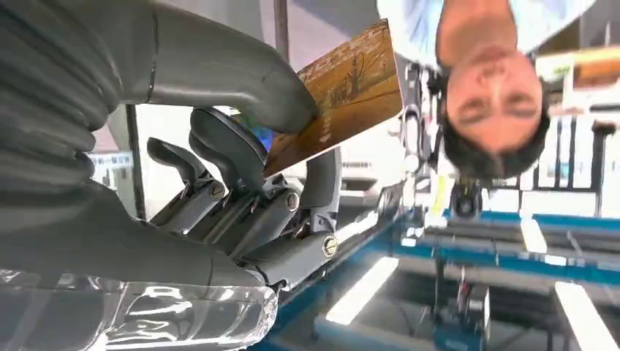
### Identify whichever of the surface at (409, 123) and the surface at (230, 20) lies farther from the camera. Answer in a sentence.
The surface at (409, 123) is deeper.

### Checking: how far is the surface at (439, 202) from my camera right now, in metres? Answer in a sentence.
It's roughly 1.54 m from the lens.

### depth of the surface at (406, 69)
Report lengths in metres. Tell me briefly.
About 1.70 m.

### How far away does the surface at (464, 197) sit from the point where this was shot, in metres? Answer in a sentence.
It's 1.55 m away.

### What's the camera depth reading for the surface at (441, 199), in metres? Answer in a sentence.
The surface at (441, 199) sits about 1.54 m away.

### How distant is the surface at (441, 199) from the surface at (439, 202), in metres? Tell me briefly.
Looks like 0.02 m.

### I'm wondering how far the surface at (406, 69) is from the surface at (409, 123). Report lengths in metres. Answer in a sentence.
My estimate is 0.31 m.

